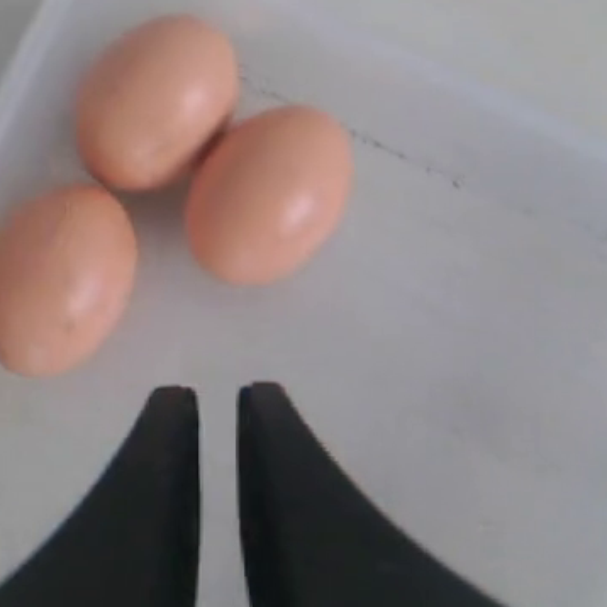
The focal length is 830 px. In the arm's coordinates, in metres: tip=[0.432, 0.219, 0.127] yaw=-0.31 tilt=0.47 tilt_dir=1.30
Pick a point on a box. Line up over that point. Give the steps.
Box: at (511, 345)
Where the gripper would land: (210, 374)
Offset right in the image: about 0.096 m
Offset up in the image: about 0.012 m
Image right, in the arm's axes = (cos(yaw), sin(yaw)) = (cos(-0.31), sin(-0.31)) = (0.952, -0.305)
Image up, in the arm's axes = (-sin(yaw), cos(yaw)) = (0.305, 0.952)
Move = offset right * image right + offset up * image up = 0.096 * (0.952, -0.305) + 0.012 * (0.305, 0.952) = (0.095, -0.018) m
Goal = tip + move = (0.432, 0.219) + (0.095, -0.018) = (0.527, 0.201) m
Length of the move = sqrt(0.095^2 + (-0.018)^2) = 0.097 m
Lined up before moving (within 0.02 m)? 0.097 >= 0.02, so no
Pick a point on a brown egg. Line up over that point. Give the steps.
Brown egg: at (60, 272)
Where the gripper would land: (210, 374)
Offset right in the image: about -0.042 m
Offset up in the image: about 0.031 m
Image right, in the arm's axes = (cos(yaw), sin(yaw)) = (cos(-0.31), sin(-0.31)) = (0.952, -0.305)
Image up, in the arm's axes = (-sin(yaw), cos(yaw)) = (0.305, 0.952)
Move = offset right * image right + offset up * image up = -0.042 * (0.952, -0.305) + 0.031 * (0.305, 0.952) = (-0.031, 0.042) m
Goal = tip + move = (0.432, 0.219) + (-0.031, 0.042) = (0.401, 0.261) m
Length of the move = sqrt((-0.031)^2 + 0.042^2) = 0.052 m
Lined up before moving (within 0.02 m)? 0.052 >= 0.02, so no
